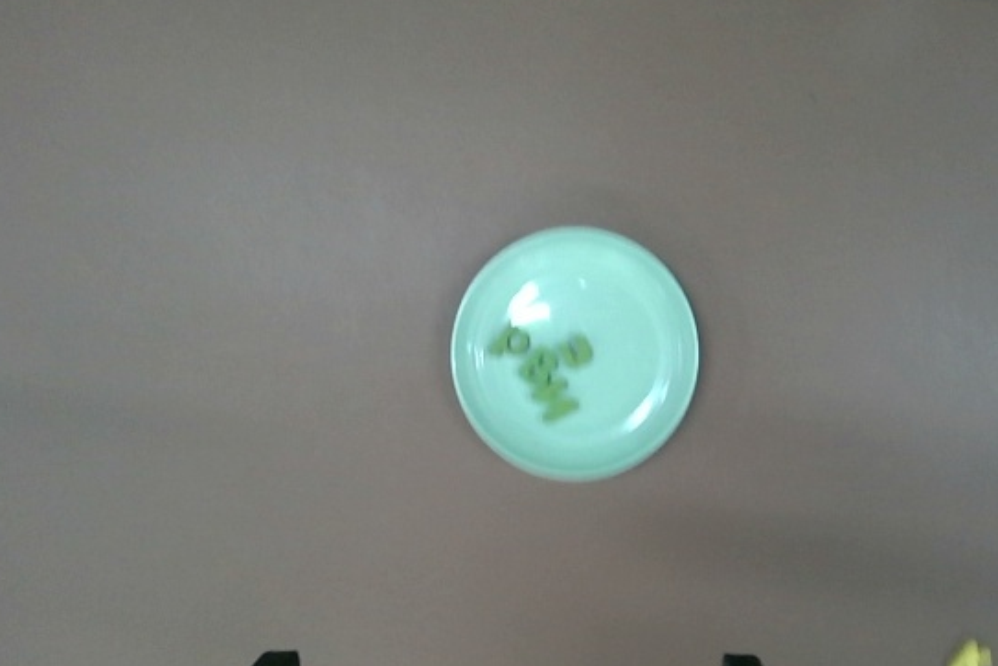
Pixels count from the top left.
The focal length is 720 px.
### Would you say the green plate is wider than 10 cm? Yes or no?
Yes.

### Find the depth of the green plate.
58.4 cm.

